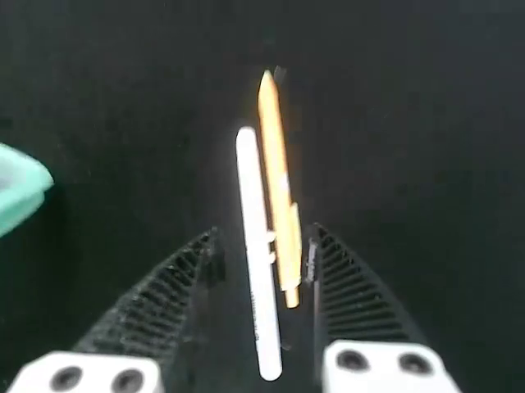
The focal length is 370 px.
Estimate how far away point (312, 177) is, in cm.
22.8
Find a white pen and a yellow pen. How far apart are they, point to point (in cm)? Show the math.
White pen: at (253, 246), depth ≈ 21.4 cm
Yellow pen: at (277, 181), depth ≈ 22.4 cm
Offset across the image ≈ 4.1 cm
Depth offset = 22.4 − 21.4 = 1.0 cm
Straight-line distance = √(offset across the image² + depth offset²) = √(4.1² + 1.0²) = 4.2 cm
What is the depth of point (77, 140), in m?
0.215
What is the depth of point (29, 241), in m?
0.201
